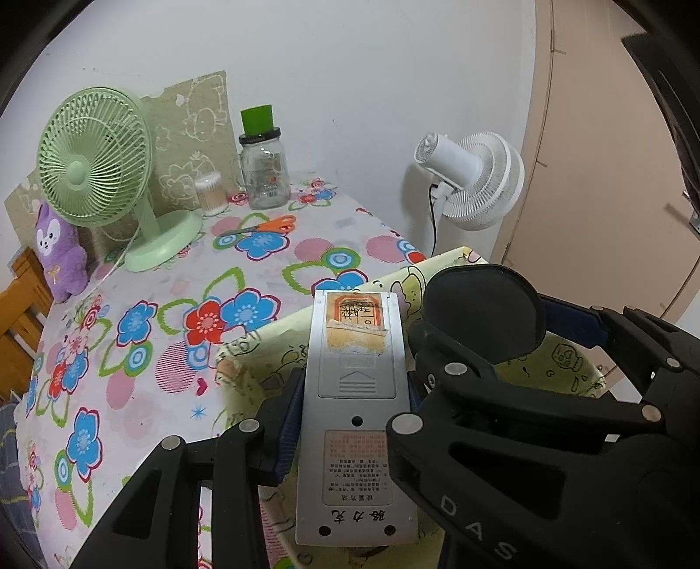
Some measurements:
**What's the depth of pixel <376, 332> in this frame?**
11.8 cm.

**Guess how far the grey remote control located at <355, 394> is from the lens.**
10.2 cm.

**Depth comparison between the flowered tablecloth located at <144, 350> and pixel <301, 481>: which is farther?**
The flowered tablecloth located at <144, 350>.

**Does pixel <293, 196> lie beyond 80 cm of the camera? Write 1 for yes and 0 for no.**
0

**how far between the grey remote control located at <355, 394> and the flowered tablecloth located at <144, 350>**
28.7 cm.

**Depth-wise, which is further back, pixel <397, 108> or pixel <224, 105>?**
Pixel <397, 108>.

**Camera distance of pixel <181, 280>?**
32.5 cm.

